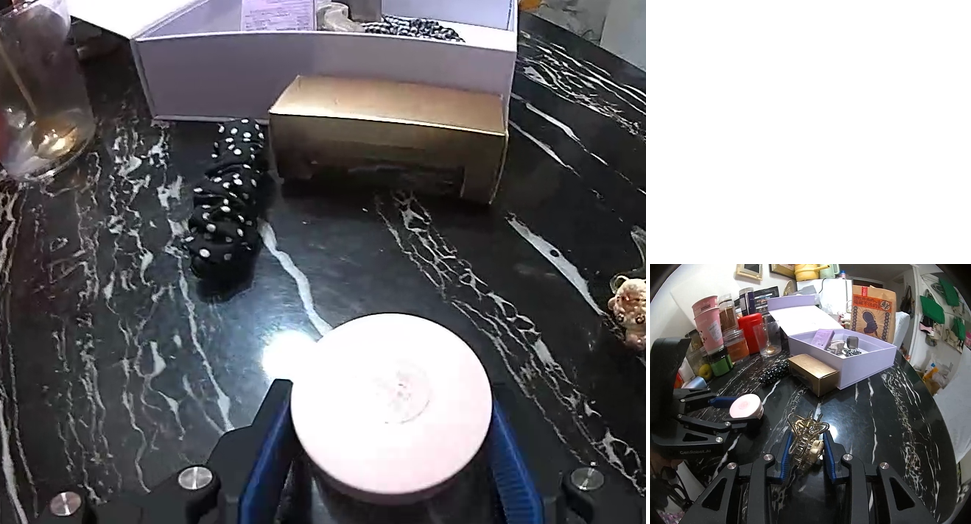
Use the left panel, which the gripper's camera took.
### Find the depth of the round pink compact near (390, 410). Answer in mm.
100

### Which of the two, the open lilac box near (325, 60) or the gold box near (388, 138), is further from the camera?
open lilac box

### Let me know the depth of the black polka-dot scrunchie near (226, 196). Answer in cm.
17.3

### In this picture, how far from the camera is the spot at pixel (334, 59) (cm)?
21.0

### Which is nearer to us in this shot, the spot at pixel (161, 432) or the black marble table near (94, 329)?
spot at pixel (161, 432)

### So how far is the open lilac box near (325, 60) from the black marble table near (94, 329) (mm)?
164

